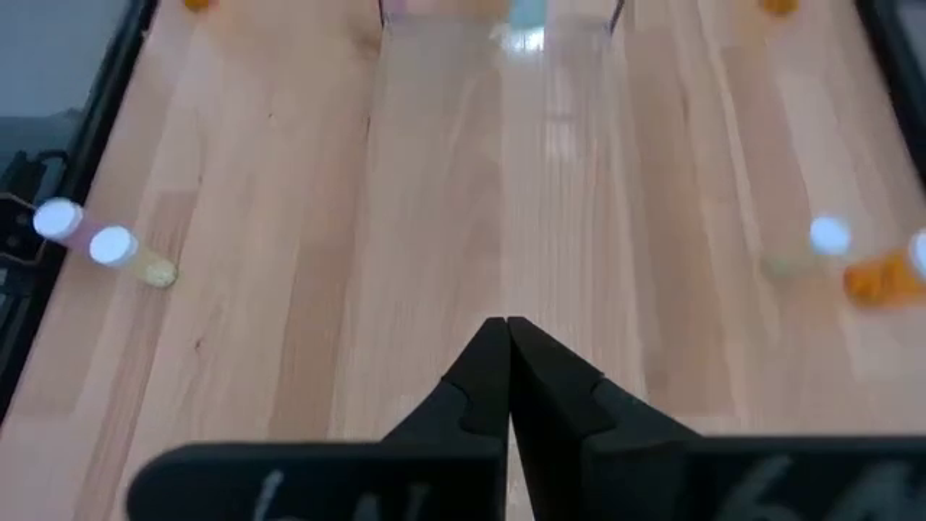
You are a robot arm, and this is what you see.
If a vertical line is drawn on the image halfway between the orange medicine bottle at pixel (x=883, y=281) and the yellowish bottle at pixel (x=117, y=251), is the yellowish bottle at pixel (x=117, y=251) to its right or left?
left
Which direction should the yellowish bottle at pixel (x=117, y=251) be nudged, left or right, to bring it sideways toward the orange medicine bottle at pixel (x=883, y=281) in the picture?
right
